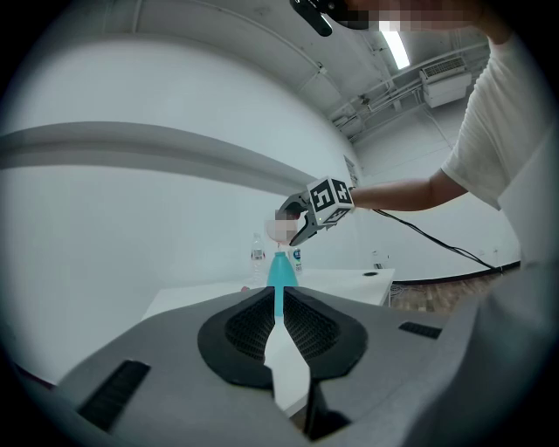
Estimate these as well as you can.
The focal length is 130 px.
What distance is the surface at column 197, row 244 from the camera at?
About 56.9 centimetres.
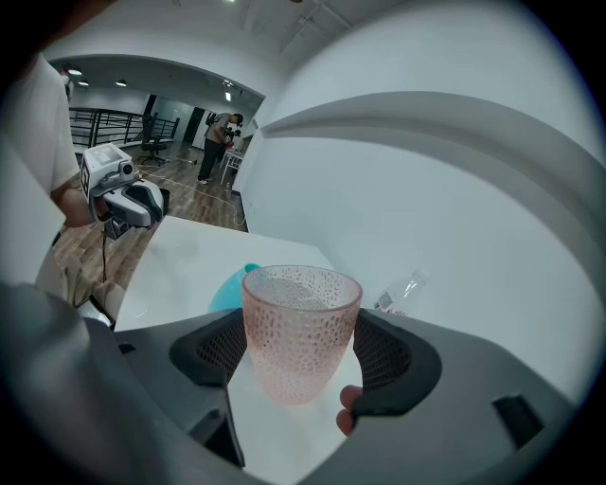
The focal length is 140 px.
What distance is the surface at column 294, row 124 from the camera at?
About 122.0 centimetres.
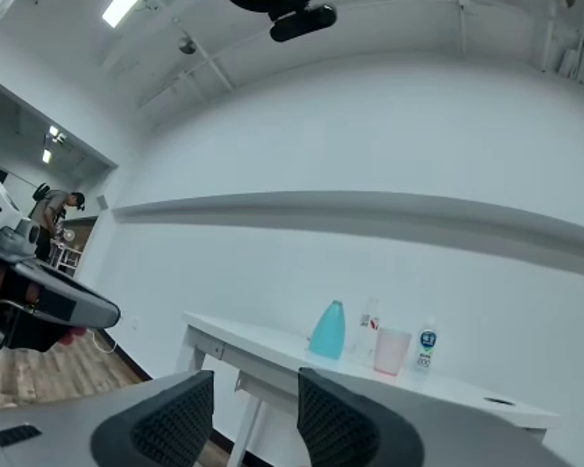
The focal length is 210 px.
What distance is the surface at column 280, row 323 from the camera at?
About 97.3 centimetres.
